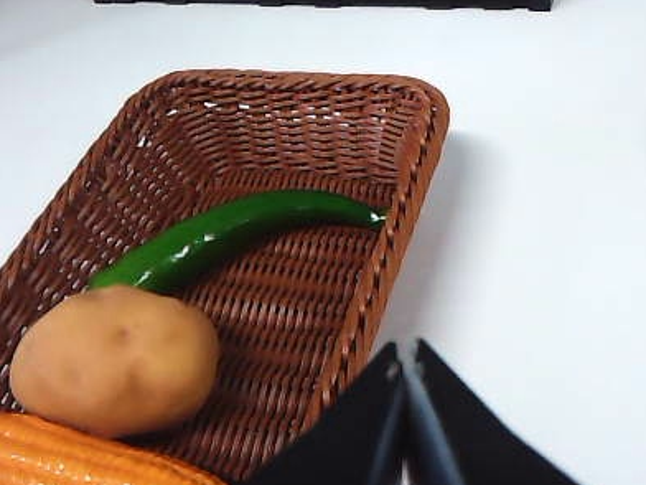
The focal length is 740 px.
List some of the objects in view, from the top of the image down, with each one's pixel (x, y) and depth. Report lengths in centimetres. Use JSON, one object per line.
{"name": "green chili pepper", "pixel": [187, 249], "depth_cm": 39.0}
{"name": "brown potato", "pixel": [112, 360], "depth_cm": 31.3}

